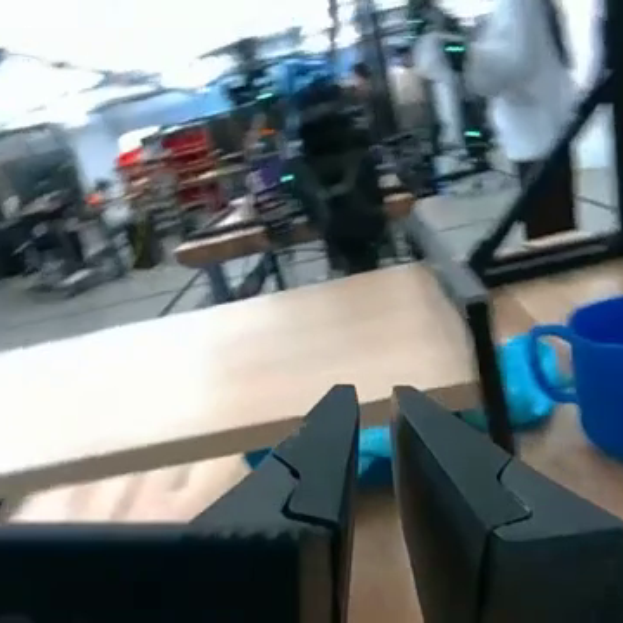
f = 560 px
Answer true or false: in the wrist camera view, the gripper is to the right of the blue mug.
false
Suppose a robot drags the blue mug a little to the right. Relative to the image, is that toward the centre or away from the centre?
away from the centre
